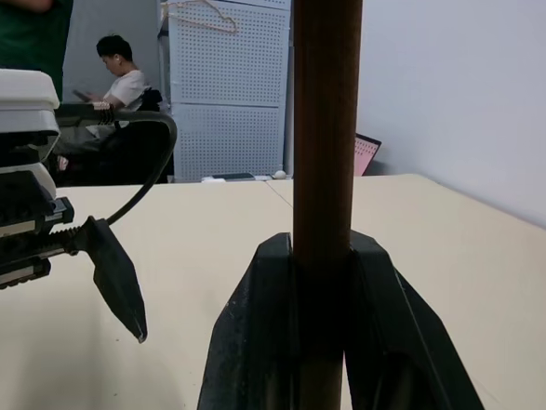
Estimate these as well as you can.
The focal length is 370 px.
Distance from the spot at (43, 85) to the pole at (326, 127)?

Approximately 13.5 cm.

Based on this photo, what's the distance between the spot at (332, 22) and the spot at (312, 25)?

Approximately 0.3 cm.

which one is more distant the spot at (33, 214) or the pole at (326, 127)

The spot at (33, 214).

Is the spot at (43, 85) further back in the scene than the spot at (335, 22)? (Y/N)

Y.

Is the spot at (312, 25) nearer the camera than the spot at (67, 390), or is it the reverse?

The spot at (312, 25).

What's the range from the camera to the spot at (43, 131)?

Approximately 14.9 cm.

